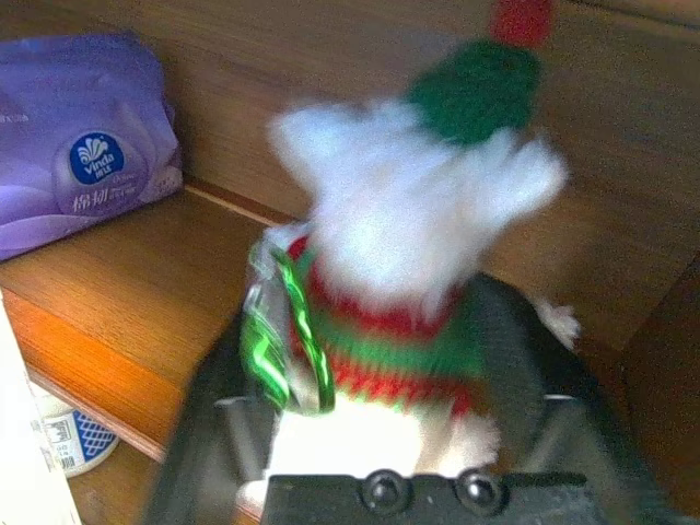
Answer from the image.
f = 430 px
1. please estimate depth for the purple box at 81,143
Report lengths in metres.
0.233 metres.
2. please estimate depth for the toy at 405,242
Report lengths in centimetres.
9.5 centimetres.
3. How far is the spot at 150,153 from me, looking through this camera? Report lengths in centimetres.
27.2 centimetres.
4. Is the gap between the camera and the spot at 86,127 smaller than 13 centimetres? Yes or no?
No.
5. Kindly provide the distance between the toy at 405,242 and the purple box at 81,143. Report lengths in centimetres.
21.7 centimetres.
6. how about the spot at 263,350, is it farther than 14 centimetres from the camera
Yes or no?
No.
